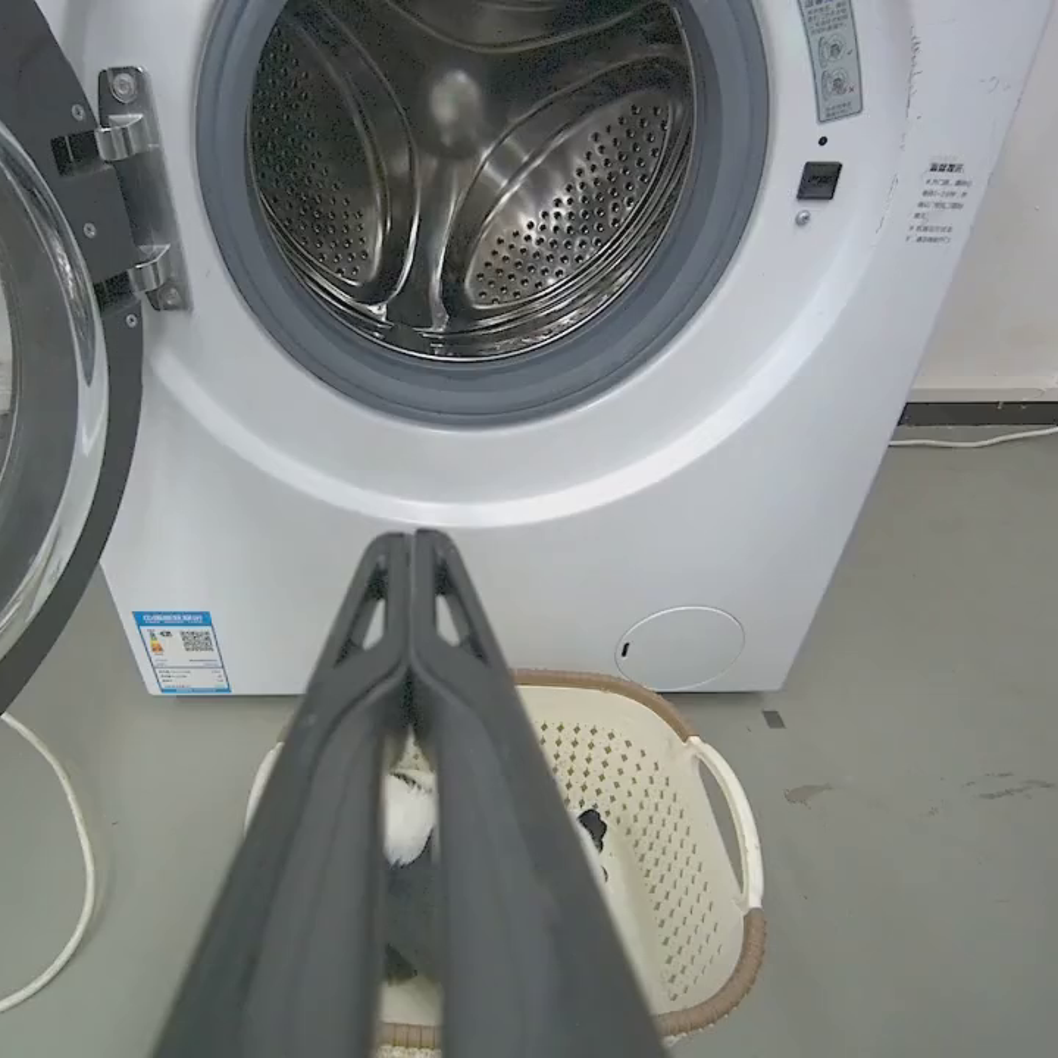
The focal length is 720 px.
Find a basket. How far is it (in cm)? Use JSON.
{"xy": [628, 758], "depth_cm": 55.5}
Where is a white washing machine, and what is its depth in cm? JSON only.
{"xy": [575, 225], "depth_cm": 77.3}
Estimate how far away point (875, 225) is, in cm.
43.1
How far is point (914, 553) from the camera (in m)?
0.886
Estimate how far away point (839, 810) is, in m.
0.618
